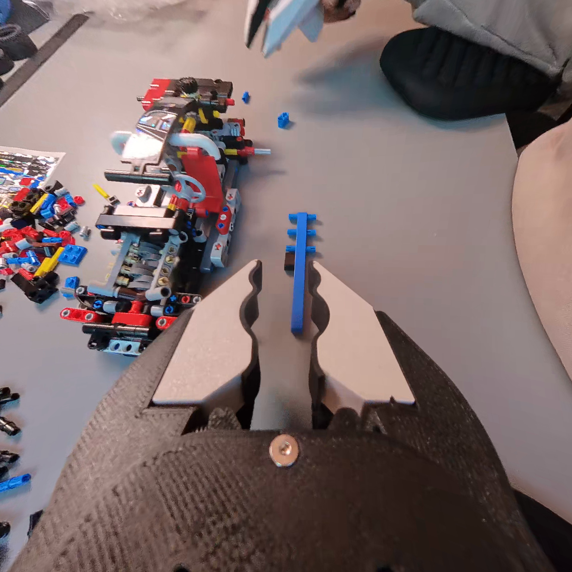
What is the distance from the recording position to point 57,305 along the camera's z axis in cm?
18.5

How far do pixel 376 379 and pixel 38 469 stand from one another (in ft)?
0.671

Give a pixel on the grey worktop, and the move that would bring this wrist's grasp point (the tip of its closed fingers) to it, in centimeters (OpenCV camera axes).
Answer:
(402, 217), offset (10.0, -4.5, 5.3)

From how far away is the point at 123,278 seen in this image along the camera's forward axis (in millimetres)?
156

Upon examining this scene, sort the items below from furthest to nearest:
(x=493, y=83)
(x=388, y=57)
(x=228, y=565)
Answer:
(x=388, y=57) > (x=493, y=83) > (x=228, y=565)

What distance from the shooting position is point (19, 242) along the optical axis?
0.201 metres

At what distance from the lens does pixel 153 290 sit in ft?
0.477

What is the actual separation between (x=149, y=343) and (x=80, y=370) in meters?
0.068

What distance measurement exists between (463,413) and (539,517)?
12.6cm

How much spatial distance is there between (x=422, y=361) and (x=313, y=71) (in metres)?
0.366

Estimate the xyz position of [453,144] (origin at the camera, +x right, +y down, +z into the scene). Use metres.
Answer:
(0.166, -0.139, 0.237)

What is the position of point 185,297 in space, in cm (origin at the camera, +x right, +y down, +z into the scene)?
(-6.5, 0.7, 15.5)

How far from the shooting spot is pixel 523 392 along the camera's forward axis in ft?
0.487

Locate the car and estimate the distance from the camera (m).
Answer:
(173, 217), 0.151 m

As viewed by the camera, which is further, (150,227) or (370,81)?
(370,81)

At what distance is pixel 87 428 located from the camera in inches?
2.26

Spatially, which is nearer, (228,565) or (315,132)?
(228,565)

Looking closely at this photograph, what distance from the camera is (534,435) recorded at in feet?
0.458

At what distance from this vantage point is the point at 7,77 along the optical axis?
321 mm
